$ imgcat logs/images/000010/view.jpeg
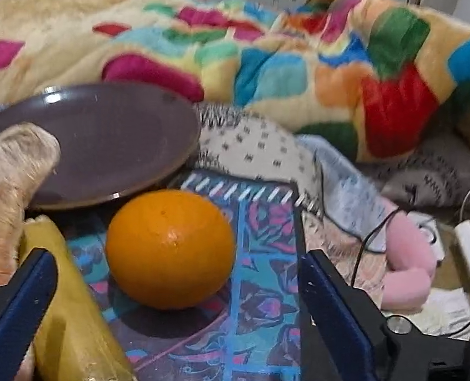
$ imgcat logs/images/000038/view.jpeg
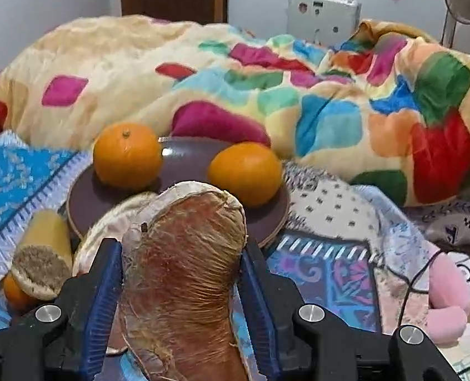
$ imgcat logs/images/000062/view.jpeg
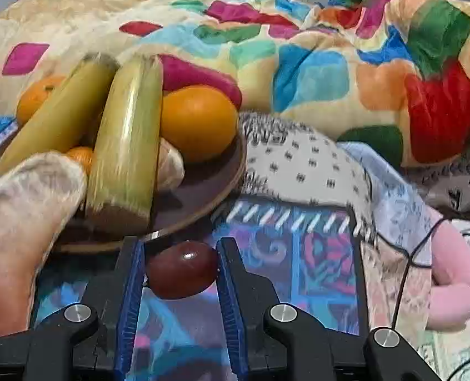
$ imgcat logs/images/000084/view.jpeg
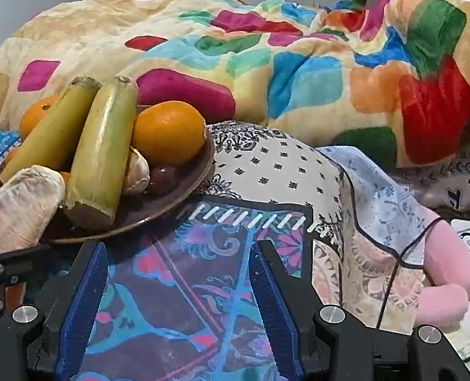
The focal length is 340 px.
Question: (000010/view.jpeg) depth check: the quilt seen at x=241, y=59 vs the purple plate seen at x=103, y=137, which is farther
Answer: the quilt

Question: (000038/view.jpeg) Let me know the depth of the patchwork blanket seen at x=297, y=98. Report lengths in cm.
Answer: approx. 59.4 cm

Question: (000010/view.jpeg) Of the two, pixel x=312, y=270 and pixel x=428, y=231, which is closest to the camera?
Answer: pixel x=312, y=270

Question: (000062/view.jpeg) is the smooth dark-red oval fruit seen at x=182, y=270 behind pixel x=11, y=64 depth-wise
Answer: no

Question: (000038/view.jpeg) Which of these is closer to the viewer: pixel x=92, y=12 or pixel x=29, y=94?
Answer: pixel x=29, y=94

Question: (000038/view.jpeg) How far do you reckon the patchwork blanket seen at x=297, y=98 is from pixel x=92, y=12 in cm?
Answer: approx. 234.0 cm

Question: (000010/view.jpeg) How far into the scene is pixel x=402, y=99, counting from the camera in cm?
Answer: approx. 49.6 cm

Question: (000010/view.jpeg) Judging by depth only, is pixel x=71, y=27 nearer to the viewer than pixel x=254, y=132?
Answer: no

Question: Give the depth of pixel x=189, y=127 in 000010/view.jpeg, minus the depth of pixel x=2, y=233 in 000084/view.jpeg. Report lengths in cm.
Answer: 9.1 cm

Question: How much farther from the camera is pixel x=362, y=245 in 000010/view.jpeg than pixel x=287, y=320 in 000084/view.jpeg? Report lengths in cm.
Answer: 33.2 cm

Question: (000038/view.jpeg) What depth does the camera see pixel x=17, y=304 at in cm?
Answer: approx. 18.6 cm

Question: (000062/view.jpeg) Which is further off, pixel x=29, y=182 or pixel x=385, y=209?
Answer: pixel x=385, y=209

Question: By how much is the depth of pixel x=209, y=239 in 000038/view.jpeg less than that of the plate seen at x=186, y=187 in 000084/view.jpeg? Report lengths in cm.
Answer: 12.4 cm

